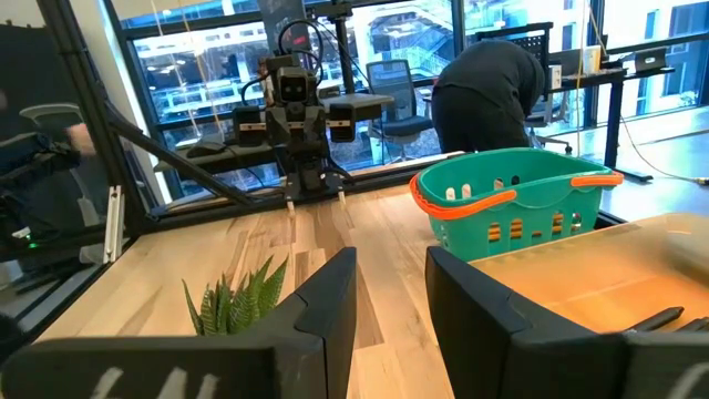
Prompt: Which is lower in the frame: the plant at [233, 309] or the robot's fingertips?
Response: the plant at [233, 309]

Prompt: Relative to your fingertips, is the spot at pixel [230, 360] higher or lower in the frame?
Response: lower

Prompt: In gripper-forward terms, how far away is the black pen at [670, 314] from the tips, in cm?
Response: approximately 16.4 centimeters

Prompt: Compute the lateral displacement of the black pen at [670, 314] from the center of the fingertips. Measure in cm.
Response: right by 26.3 centimeters

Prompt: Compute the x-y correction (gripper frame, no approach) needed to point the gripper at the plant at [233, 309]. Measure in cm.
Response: left by 9.9 centimeters, down by 10.1 centimeters

